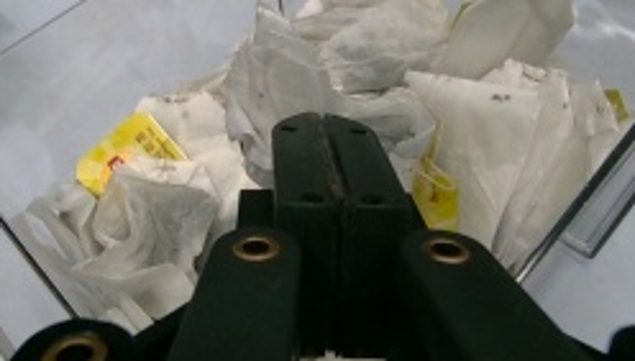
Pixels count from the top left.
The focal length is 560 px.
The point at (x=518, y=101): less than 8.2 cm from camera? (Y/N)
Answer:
N
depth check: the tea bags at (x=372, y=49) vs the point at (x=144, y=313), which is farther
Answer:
the tea bags at (x=372, y=49)
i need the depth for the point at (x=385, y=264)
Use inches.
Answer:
approx. 3.2 in
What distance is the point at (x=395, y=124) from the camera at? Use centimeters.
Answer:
approx. 14.0 cm
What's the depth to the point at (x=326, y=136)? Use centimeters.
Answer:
approx. 11.0 cm
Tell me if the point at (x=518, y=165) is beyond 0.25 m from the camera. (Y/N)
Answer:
N
